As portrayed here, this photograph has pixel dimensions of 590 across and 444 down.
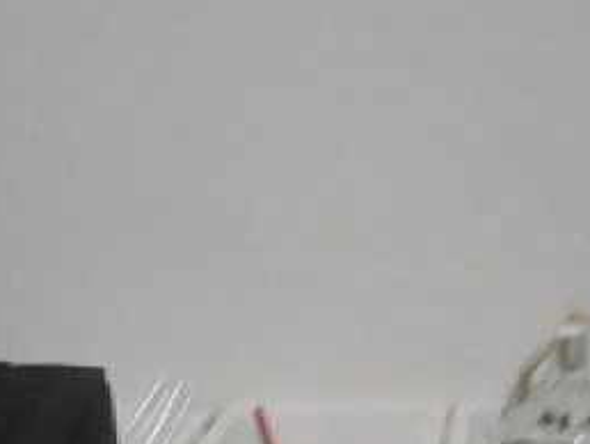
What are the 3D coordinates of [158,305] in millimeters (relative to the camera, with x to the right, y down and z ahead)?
(-91, 56, 798)

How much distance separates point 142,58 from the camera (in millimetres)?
763

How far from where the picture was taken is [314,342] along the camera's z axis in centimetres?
78.2

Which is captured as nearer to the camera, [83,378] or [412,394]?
[83,378]

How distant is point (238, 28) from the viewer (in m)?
0.75

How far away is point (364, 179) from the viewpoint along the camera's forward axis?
750mm

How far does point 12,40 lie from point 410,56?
0.26 meters

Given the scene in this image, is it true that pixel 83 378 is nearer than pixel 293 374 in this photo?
Yes

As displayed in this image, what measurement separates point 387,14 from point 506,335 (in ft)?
0.75

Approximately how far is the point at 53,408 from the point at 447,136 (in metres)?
0.63

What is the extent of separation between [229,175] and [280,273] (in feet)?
0.24

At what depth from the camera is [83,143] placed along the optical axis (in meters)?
0.78

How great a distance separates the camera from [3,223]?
807mm

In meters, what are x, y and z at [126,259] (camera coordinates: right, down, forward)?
(-0.112, 0.025, 0.796)

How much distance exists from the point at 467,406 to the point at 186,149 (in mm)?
255

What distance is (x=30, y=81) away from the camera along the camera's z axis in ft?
2.57

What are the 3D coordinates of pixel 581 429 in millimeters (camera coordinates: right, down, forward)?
(153, 111, 598)

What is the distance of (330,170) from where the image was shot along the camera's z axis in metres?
0.75

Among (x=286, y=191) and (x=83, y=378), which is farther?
(x=286, y=191)

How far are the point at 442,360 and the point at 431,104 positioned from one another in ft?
0.57

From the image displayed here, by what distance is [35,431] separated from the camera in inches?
4.34
